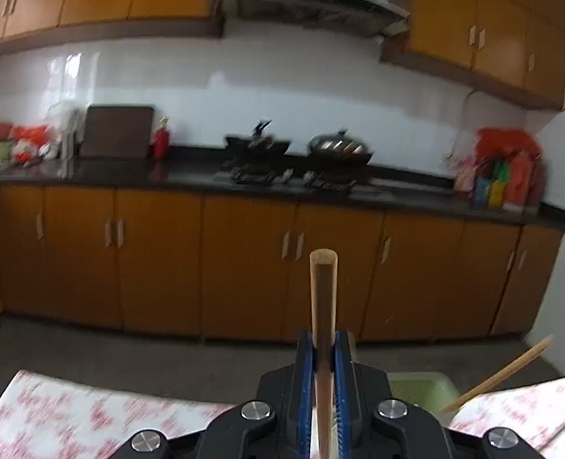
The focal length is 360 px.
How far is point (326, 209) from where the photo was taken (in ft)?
4.693

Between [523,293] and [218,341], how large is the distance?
1671 mm

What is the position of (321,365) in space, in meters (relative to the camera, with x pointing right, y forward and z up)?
(0.013, 0.115, -0.046)

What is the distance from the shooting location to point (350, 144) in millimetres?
1559

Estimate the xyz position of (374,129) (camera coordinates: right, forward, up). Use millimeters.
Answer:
(506, 1906, 570)

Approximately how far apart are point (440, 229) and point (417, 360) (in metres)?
0.669

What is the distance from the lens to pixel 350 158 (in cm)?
157.3

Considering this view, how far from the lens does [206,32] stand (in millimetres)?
1592

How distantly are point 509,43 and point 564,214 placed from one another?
1.023 metres

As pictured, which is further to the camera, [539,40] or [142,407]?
[539,40]

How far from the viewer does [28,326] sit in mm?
1439

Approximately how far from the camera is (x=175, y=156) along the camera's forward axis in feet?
6.058

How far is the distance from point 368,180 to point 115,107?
1.456 metres

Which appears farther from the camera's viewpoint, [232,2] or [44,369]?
[232,2]

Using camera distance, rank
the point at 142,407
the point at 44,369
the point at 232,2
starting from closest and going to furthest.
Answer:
the point at 142,407, the point at 44,369, the point at 232,2

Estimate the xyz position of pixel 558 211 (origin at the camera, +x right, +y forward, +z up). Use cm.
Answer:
(158.9, 161.4, 13.4)

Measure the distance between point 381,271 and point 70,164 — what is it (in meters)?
1.624

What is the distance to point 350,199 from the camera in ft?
4.677

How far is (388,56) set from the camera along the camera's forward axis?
1701 mm

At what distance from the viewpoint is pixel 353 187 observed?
5.346 ft

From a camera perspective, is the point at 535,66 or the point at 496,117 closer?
the point at 535,66

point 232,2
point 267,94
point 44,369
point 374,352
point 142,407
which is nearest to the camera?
point 142,407

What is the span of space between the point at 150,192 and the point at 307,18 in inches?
44.48
